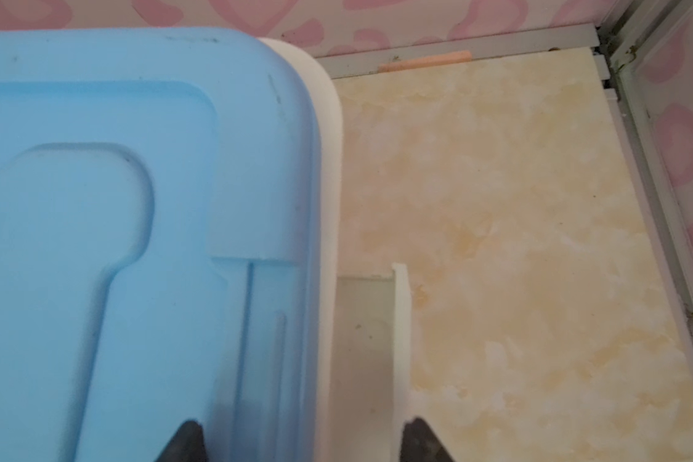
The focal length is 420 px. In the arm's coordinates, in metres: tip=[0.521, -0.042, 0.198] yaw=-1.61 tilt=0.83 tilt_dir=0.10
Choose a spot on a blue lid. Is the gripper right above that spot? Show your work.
Blue lid: at (14, 220)
Where the gripper would land: (296, 445)
Gap right in the picture: about -0.090 m
Gap up in the picture: about 0.057 m
Picture right, in the arm's axes = (cos(yaw), sin(yaw)) = (cos(-1.61), sin(-1.61)) = (-0.039, -0.999)
Picture up, in the arm's axes = (-sin(yaw), cos(yaw)) = (0.999, -0.039)
Move = gap right * picture right + gap up * picture up = -0.090 * (-0.039, -0.999) + 0.057 * (0.999, -0.039) = (0.060, 0.088) m
New position = tip + move = (0.521, -0.042) + (0.060, 0.088) = (0.581, 0.046) m
Length of the move = sqrt(0.060^2 + 0.088^2) = 0.107 m
Lined up (within 0.02 m)? 0.107 >= 0.02, so no
